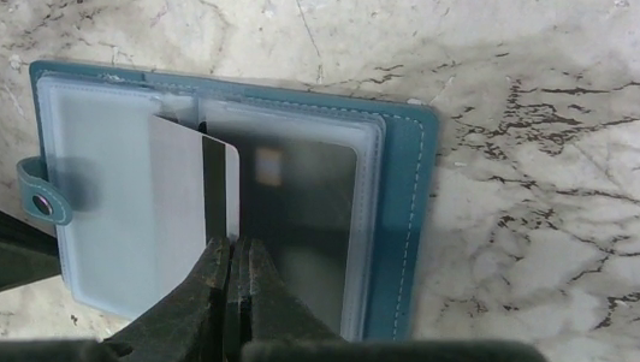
Of the spot at (28, 150) and the spot at (501, 350), the one nearer the lens is the spot at (501, 350).
The camera sees the spot at (529, 250) at a depth of 15 centimeters.
Measured from the camera, the spot at (390, 72) is 15 centimeters away.
distance from the spot at (390, 72) to the spot at (172, 283) is roughly 11 centimeters
In the comparison between the spot at (464, 40) and the spot at (172, 283), the closer to the camera is the spot at (464, 40).
